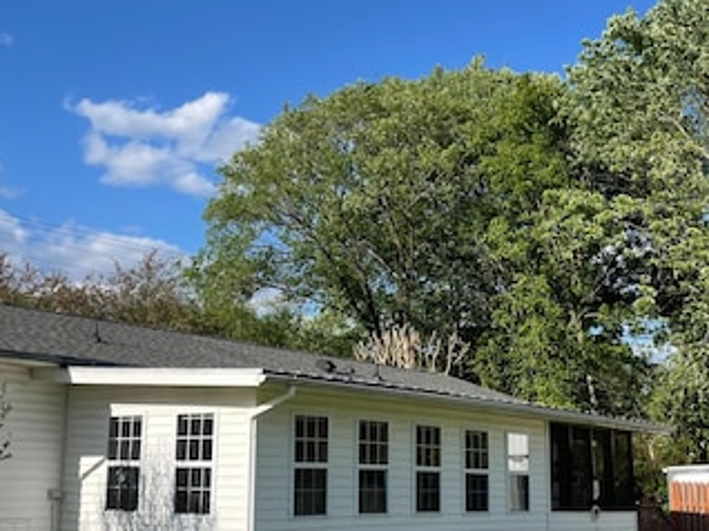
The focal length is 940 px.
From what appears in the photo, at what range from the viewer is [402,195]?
32.6 meters

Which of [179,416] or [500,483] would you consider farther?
[500,483]

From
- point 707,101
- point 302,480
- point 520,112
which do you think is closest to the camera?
point 302,480

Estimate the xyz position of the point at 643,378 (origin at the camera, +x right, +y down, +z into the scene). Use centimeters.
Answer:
(891, 348, 2871)

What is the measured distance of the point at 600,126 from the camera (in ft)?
92.6

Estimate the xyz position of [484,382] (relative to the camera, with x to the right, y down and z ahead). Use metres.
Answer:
(4.22, 3.80, 30.15)

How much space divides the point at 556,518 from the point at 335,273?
64.0 feet

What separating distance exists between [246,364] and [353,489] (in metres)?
3.44

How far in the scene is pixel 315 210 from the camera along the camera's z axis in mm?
34471

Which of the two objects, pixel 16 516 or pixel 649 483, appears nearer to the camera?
pixel 16 516

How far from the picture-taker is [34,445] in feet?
40.3

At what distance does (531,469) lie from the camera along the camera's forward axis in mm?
15615

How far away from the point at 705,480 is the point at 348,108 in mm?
18727

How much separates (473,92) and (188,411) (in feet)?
82.1

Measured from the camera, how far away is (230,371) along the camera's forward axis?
1062 centimetres

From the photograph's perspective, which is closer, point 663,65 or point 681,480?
point 681,480

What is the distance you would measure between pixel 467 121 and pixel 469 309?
660 centimetres

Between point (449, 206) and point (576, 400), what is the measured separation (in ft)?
27.1

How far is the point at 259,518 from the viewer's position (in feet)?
35.3

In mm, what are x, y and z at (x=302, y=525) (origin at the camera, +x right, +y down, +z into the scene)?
(-640, 3185, 11353)

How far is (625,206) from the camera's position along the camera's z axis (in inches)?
1018

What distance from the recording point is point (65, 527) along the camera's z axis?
12346mm

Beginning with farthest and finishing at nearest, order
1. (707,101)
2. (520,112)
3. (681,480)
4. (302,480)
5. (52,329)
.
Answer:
(520,112) > (707,101) > (681,480) > (52,329) > (302,480)
